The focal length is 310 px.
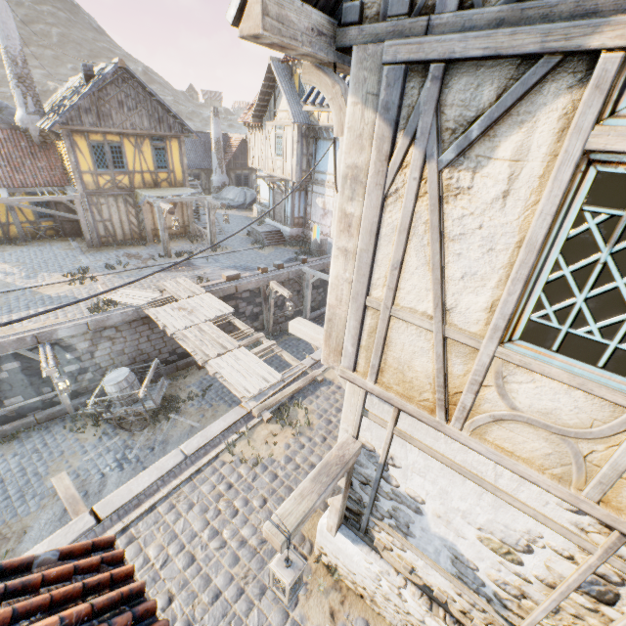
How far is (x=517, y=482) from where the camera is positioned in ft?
9.69

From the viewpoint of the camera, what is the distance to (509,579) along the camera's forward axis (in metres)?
3.41

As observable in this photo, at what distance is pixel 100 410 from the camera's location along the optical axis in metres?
11.4

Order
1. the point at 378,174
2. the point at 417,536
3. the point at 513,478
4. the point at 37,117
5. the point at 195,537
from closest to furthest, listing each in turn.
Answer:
1. the point at 378,174
2. the point at 513,478
3. the point at 417,536
4. the point at 195,537
5. the point at 37,117

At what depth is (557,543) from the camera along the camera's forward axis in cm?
292

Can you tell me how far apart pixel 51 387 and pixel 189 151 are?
26.1 m

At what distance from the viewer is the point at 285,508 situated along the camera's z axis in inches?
128

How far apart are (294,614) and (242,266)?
14.6m

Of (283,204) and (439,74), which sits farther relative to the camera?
(283,204)

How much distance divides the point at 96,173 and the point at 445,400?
2037cm

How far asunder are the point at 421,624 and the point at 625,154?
5695 millimetres

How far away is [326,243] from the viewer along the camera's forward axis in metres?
19.0

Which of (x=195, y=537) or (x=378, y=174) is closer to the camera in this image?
(x=378, y=174)

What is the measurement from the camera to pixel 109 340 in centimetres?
1216

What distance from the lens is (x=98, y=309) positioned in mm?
11719

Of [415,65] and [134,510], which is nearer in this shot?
[415,65]

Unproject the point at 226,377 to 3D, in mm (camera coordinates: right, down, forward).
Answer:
(-2472, 1829, 8938)

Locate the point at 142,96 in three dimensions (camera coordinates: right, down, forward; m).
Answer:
(-8.90, -11.30, 16.33)

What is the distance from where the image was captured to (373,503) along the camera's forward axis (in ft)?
14.4

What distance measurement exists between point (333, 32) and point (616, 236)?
96.1 inches

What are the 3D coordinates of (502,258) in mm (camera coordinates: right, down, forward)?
(1346, -386, 2227)

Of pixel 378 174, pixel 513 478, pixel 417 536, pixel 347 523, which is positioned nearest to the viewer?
pixel 378 174

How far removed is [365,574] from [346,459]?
2356 millimetres
